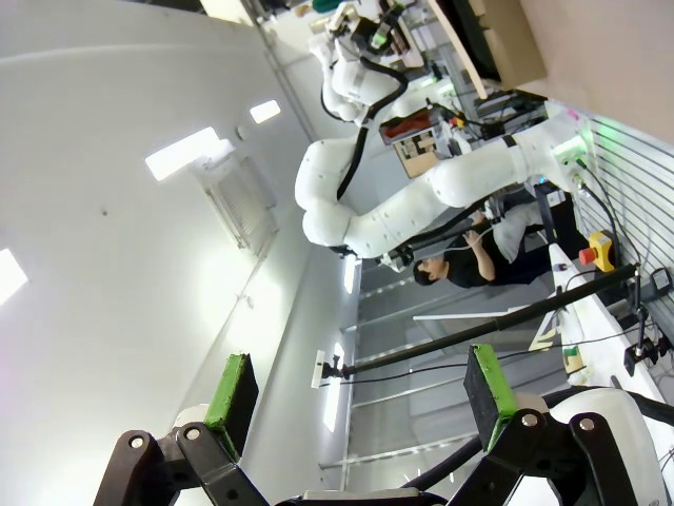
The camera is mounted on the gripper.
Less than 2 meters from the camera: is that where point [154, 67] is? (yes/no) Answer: no
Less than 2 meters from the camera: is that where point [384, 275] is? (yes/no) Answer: no
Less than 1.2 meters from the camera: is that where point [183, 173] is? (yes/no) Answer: no
